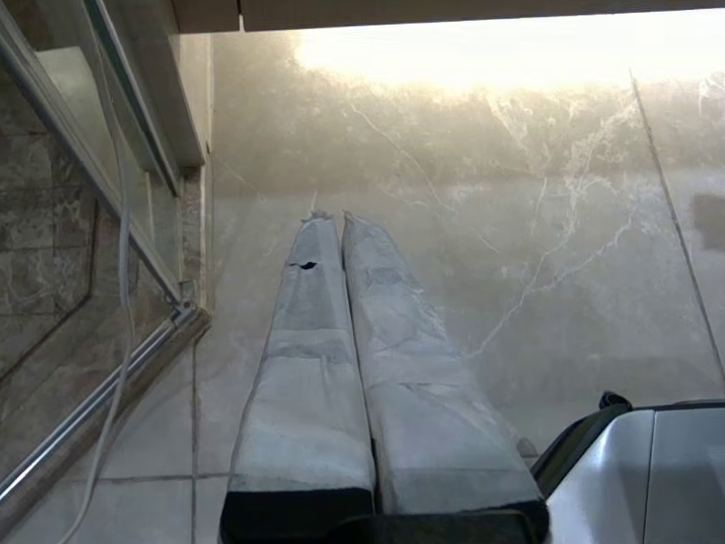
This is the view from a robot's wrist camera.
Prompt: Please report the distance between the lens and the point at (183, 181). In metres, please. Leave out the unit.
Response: 0.679

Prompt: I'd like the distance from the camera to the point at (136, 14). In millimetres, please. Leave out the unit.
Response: 449

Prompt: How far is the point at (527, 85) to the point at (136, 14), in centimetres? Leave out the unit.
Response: 55.5

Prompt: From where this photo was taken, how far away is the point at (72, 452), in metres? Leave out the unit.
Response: 0.571

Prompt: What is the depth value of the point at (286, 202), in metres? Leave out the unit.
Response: 0.735

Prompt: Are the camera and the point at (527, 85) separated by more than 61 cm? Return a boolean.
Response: true

